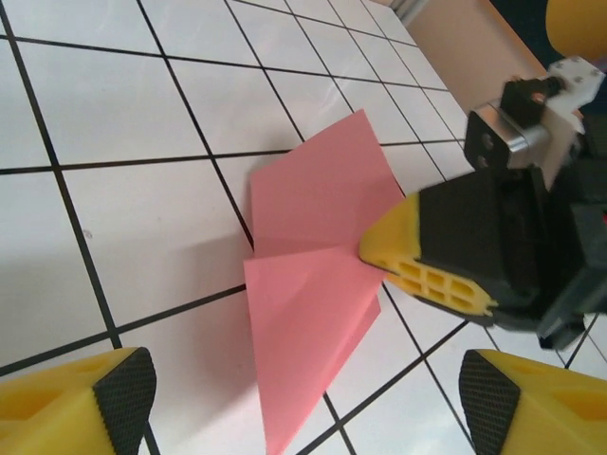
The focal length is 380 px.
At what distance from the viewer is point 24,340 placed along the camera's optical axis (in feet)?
0.543

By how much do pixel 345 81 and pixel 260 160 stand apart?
208 millimetres

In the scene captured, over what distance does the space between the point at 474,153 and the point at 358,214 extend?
8.3cm

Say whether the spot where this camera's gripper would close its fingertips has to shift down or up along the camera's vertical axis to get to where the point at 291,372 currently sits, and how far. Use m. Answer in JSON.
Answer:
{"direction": "down", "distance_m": 0.031}

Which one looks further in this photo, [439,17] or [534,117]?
[439,17]

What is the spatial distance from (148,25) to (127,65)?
0.060 metres

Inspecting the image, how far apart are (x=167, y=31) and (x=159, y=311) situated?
24.5 cm

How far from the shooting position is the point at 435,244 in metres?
0.159

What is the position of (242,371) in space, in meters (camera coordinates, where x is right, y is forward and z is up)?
(-0.034, 0.212, -0.080)

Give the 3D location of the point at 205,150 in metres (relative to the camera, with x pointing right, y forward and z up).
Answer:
(-0.071, 0.276, 0.059)

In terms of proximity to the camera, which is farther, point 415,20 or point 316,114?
point 415,20

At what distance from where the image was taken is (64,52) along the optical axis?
251mm

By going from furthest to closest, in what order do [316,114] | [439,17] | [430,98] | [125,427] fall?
[439,17]
[430,98]
[316,114]
[125,427]

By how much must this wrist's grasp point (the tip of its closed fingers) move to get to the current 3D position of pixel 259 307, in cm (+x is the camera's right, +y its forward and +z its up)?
(-2.2, 9.0, -0.4)

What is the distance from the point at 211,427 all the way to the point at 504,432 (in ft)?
0.508

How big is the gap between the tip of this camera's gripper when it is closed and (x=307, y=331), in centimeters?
8.5

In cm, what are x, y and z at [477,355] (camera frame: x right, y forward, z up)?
(4.1, 8.6, -2.9)

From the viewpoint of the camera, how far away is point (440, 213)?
0.543 ft

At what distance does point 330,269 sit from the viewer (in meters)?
0.191

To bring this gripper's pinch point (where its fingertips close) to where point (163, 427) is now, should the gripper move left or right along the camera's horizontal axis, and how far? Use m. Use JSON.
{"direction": "left", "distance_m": 0.068}

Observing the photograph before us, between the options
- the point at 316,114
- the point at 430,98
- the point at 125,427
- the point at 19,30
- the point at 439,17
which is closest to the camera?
the point at 125,427

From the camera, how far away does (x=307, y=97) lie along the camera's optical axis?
0.385 m

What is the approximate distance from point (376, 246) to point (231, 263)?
0.334 feet

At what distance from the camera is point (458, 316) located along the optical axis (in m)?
0.185

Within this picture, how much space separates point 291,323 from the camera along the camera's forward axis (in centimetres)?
17.9

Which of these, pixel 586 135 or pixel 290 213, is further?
pixel 290 213

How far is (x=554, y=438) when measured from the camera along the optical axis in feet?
0.200
